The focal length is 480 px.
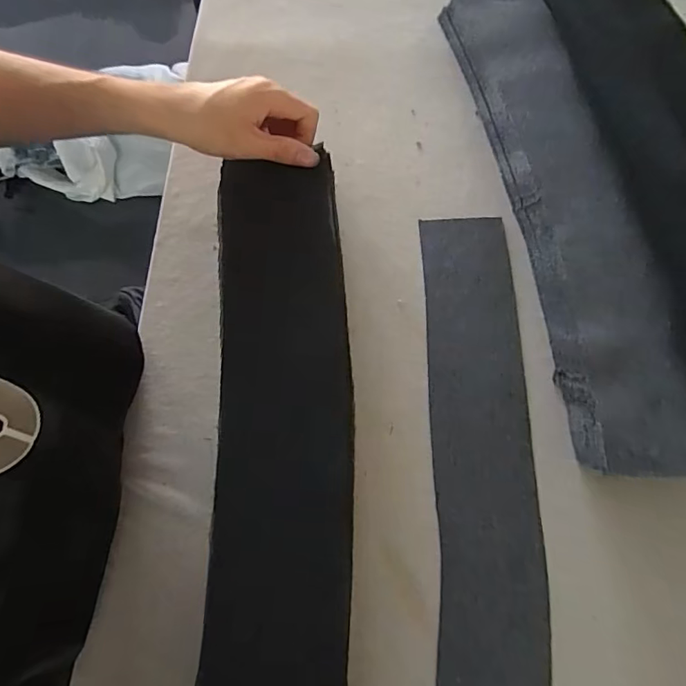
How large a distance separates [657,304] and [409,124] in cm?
29.7

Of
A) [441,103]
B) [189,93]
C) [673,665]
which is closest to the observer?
[189,93]

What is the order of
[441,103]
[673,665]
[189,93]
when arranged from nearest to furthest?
[189,93]
[673,665]
[441,103]

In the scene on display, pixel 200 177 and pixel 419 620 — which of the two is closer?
pixel 419 620

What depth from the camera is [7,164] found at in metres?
1.296

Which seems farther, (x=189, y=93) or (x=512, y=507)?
(x=512, y=507)

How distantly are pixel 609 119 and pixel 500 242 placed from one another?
6.03 inches

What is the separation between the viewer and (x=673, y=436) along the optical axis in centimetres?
37.7

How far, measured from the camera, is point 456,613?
16.10 inches

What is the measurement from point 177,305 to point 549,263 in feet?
1.151

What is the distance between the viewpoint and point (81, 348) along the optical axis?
1.250 feet

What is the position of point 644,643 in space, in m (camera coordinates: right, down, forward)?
(0.238, 0.232, 0.411)

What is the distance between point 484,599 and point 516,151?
393 millimetres

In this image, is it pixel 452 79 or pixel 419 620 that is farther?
pixel 452 79

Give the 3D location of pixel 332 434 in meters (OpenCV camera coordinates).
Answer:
(-0.010, 0.082, 0.466)

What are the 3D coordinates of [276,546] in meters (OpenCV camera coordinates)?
(-0.053, 0.161, 0.413)

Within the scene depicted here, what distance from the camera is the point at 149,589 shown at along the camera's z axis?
0.421 m

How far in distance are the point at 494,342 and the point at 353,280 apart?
145 millimetres

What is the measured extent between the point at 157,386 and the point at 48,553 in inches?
6.07

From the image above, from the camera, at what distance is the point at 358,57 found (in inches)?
20.37

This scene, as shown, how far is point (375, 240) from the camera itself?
47.3 cm

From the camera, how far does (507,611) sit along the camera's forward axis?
404 millimetres

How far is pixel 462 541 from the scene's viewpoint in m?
0.415
